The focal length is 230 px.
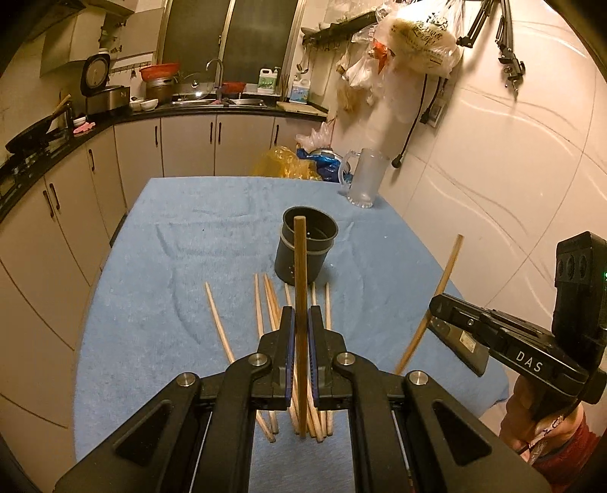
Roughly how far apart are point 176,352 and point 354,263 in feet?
1.109

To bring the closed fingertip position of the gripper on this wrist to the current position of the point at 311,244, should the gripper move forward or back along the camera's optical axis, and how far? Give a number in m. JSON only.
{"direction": "forward", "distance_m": 0.178}

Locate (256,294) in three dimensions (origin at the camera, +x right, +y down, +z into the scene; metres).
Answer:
(-0.066, 0.061, 0.334)

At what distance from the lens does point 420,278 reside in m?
0.443

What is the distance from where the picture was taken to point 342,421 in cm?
21.8

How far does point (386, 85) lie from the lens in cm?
59.2

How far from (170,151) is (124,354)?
1423 millimetres

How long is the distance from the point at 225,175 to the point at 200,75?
957 millimetres

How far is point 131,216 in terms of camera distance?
399 mm

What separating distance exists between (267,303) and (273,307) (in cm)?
1.5

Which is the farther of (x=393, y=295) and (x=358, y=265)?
(x=358, y=265)

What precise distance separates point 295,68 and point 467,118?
152.8cm

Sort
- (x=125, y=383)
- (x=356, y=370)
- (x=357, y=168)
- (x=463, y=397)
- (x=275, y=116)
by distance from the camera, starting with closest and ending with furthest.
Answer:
(x=356, y=370)
(x=125, y=383)
(x=463, y=397)
(x=357, y=168)
(x=275, y=116)

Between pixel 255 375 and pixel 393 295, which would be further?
pixel 393 295

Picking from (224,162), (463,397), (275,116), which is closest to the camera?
(463,397)

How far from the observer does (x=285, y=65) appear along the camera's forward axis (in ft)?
4.791

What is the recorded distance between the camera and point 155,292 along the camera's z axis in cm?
29.2

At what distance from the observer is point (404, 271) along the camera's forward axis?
45.1cm

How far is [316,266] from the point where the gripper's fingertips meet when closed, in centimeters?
22.0

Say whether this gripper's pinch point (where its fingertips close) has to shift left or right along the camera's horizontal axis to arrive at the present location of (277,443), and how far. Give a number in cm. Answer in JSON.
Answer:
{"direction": "left", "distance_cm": 2.6}

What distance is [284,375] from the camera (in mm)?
73

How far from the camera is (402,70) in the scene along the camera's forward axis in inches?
21.53

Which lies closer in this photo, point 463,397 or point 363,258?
point 463,397

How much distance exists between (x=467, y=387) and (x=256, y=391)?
38.5cm

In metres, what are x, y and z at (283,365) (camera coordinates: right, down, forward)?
(-0.007, 0.040, 0.077)

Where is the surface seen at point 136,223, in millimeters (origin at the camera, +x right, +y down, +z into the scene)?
(-337, -61, 388)

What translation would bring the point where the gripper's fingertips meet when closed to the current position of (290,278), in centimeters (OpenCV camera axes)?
(-1.7, 0.5, 22.6)
